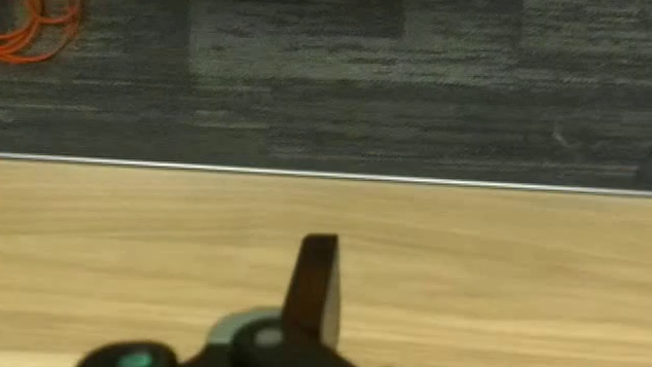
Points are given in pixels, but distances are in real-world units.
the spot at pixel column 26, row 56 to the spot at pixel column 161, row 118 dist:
0.28m.
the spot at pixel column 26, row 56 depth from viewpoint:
1.53m.
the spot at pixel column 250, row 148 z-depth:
1.56m.
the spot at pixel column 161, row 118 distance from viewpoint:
1.55m.
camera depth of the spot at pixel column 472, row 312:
0.48m.
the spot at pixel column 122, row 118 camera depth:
1.56m.
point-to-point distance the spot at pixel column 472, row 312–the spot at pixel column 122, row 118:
1.21m.
